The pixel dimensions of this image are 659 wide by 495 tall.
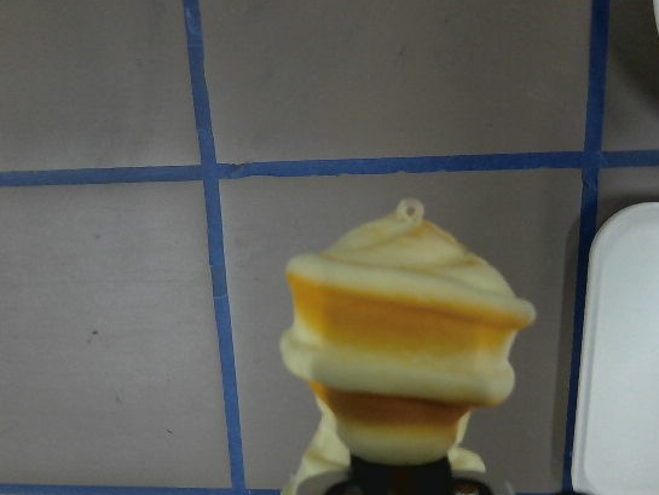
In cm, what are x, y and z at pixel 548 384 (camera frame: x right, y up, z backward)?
(14.8, -9.2, -37.4)

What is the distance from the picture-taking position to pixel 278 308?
15.05 inches

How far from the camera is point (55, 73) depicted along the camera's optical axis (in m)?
0.360

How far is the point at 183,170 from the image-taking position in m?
0.366

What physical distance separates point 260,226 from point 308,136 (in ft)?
0.220

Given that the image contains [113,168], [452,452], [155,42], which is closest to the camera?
[452,452]

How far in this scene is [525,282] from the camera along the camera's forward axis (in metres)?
0.359

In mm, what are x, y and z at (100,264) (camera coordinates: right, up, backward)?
(-155, -11, -389)

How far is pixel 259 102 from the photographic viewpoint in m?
0.350

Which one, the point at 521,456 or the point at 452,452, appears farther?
the point at 521,456

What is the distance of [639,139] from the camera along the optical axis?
1.082 feet

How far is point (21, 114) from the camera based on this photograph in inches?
14.51

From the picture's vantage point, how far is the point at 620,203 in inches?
13.39

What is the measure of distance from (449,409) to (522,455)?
0.297m

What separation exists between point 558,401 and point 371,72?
25.0cm

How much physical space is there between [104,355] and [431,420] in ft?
1.086

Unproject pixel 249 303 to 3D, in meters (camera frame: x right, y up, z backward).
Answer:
(-0.054, -0.038, -0.384)

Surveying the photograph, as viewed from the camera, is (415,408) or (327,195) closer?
(415,408)

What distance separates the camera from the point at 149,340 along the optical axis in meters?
0.399

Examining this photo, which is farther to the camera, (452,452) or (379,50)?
(379,50)

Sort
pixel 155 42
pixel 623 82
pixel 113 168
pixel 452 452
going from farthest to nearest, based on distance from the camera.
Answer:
pixel 113 168
pixel 155 42
pixel 623 82
pixel 452 452

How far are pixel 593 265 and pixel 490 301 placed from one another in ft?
0.834

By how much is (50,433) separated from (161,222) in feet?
0.627
